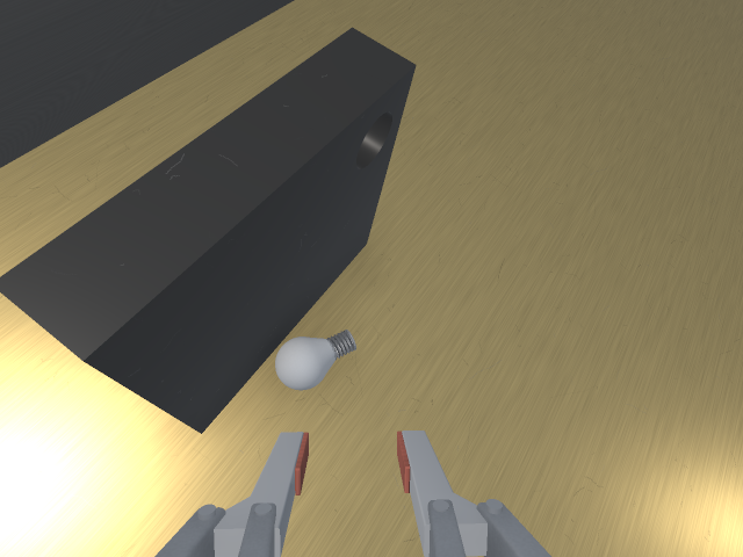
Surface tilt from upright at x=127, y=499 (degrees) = 90
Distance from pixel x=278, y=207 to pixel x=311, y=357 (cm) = 10.6
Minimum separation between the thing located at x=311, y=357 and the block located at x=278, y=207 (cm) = 0.6
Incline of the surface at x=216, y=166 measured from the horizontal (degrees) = 0
